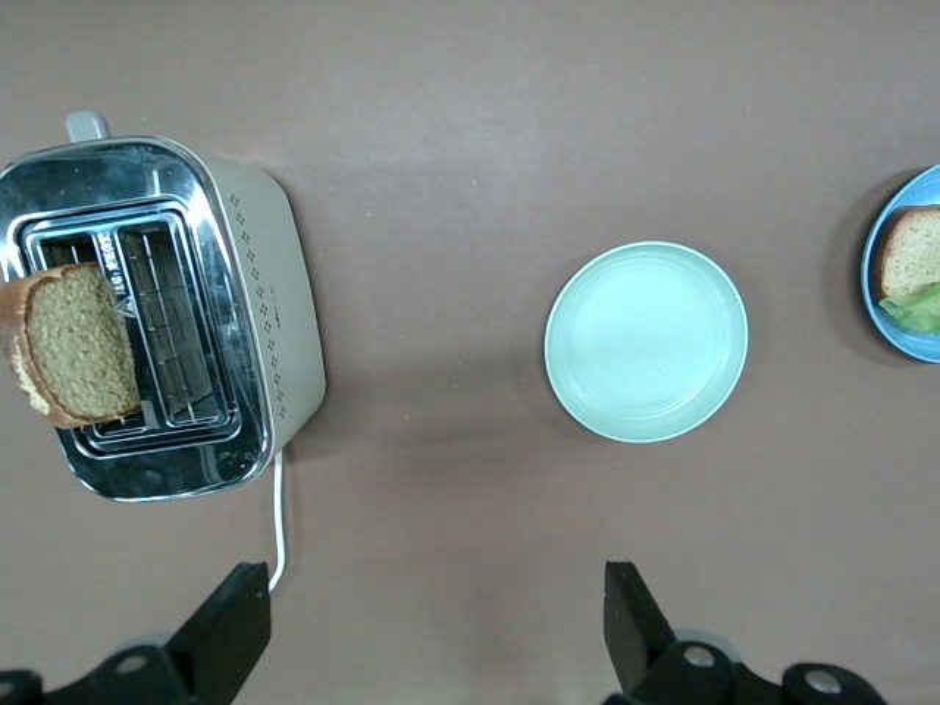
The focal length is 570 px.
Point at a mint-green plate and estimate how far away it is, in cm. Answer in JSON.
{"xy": [648, 323], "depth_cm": 56.7}
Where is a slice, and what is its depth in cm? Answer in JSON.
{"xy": [63, 334], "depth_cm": 36.0}
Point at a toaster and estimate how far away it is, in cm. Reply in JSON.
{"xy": [187, 231], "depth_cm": 36.9}
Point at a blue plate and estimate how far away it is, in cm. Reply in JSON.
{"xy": [902, 338], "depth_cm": 56.1}
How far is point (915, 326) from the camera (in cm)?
55.6
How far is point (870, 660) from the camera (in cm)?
65.6
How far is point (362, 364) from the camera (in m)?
0.58
